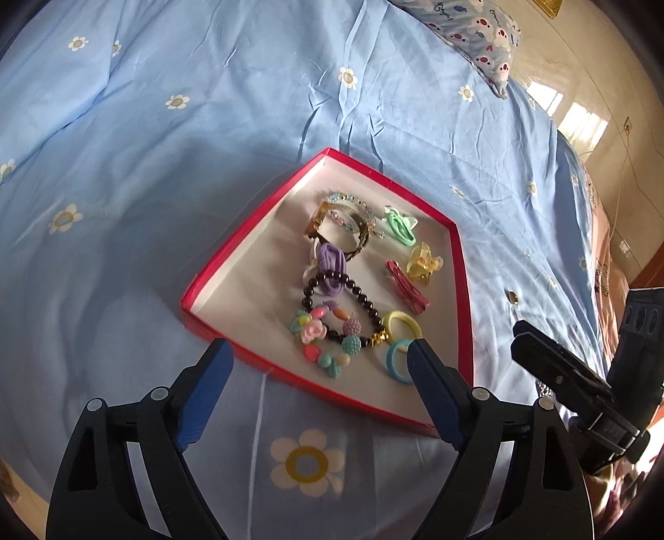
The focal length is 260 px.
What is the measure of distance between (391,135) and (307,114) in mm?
176

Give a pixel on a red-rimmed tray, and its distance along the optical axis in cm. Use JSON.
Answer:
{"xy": [215, 270], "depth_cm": 15.6}

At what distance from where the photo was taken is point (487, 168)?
0.502m

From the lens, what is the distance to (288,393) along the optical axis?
14.8 cm

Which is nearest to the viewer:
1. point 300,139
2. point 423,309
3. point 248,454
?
point 248,454

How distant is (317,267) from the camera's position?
199 mm

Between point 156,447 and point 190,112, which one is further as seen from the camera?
point 190,112

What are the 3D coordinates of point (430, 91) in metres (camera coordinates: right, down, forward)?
(0.253, -0.416, 0.437)

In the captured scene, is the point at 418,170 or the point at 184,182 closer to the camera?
the point at 184,182

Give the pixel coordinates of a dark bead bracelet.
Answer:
[357,290]

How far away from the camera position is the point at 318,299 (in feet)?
0.635

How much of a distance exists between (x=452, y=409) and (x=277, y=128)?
1.485 feet

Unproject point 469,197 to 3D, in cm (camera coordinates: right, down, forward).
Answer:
(32.7, -16.6, 47.5)

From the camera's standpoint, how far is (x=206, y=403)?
76 mm

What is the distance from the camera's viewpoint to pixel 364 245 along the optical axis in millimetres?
241

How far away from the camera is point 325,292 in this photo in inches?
7.65

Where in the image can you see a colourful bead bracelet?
(328,335)

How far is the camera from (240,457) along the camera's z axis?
0.118 m

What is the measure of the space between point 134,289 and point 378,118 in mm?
504

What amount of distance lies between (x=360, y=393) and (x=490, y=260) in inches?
12.96
